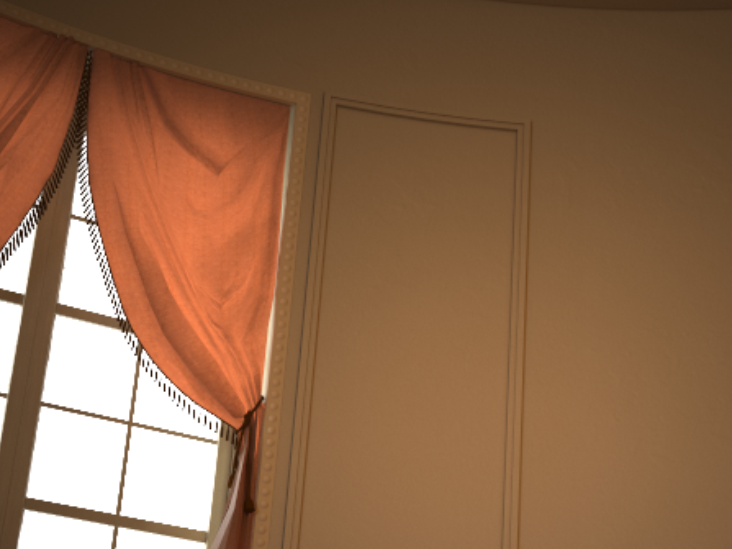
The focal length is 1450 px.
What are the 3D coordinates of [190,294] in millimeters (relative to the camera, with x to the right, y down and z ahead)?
(-532, 64, 4499)

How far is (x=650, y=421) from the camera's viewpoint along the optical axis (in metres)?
4.46

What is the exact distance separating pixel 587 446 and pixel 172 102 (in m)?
1.70

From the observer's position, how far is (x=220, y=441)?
15.0 ft

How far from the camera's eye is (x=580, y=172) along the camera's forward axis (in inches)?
192

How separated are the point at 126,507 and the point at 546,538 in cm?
126

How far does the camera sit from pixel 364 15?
5081 millimetres

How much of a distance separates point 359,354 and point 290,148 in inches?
29.4

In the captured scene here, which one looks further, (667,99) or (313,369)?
(667,99)

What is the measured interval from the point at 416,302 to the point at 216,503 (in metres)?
0.89

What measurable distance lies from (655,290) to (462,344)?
658 millimetres

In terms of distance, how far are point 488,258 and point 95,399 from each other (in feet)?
4.33

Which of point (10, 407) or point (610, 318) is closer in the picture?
point (10, 407)

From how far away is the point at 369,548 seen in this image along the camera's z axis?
14.0 ft

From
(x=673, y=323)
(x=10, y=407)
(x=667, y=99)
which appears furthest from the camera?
(x=667, y=99)

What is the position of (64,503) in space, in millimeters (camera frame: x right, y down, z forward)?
(-882, 673, 4281)

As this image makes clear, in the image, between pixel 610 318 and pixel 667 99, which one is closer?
pixel 610 318

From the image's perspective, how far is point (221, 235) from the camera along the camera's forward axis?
15.1ft

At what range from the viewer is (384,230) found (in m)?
4.73

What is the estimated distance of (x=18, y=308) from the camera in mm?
4453

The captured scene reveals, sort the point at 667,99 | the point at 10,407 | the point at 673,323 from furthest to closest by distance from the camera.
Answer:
the point at 667,99, the point at 673,323, the point at 10,407

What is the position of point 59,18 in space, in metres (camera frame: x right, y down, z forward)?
(-0.94, -0.78, 4.67)

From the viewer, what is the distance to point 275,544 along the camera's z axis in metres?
4.21
